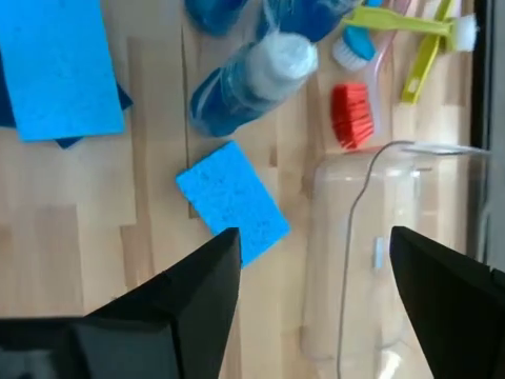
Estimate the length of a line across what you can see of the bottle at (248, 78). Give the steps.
True span: about 3.9 cm
Edges: (231, 57), (272, 108)
Apparent span = sqrt((272 - 231)^2 + (108 - 57)^2) = 65 px
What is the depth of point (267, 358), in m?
0.356
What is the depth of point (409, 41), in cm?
39.1
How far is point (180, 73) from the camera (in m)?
0.294
